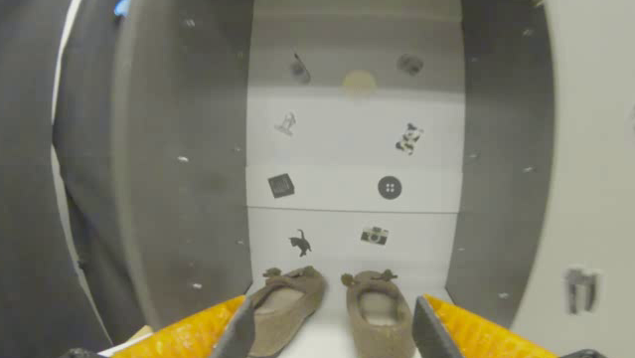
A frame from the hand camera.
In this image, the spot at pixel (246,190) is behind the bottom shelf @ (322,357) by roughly 17.9 cm.
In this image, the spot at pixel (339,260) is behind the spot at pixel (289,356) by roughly 18.0 cm.
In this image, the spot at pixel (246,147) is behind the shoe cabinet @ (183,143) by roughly 18.7 cm.
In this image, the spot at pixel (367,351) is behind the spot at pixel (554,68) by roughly 8.1 cm.
